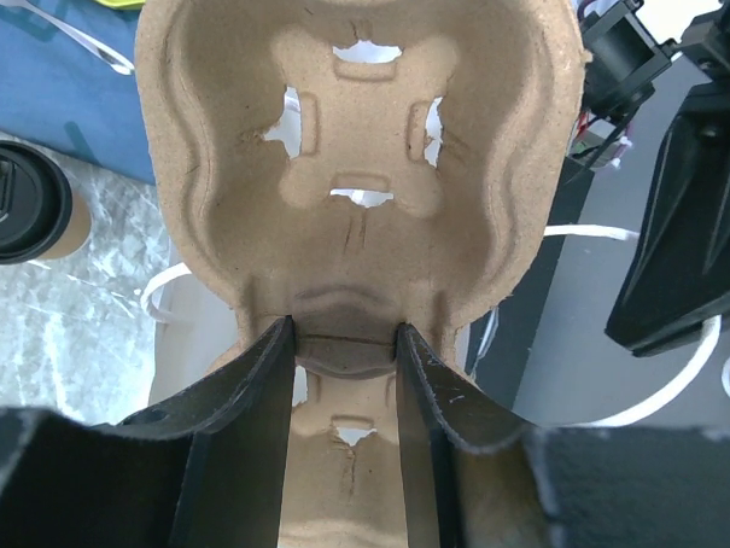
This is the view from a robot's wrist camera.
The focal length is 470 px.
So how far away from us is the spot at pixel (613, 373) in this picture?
Depth: 0.512m.
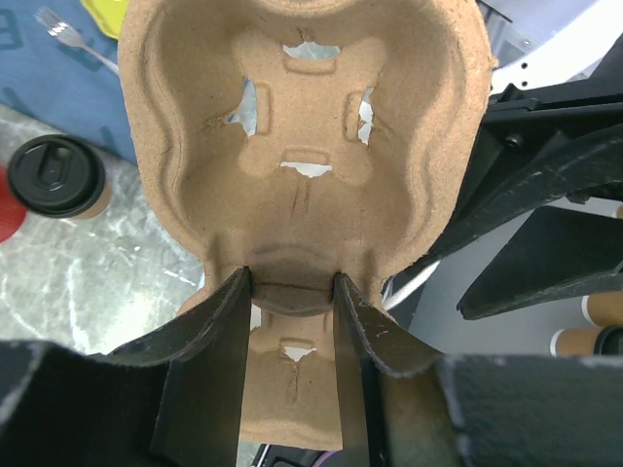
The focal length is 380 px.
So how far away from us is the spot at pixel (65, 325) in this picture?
Depth: 0.452m.
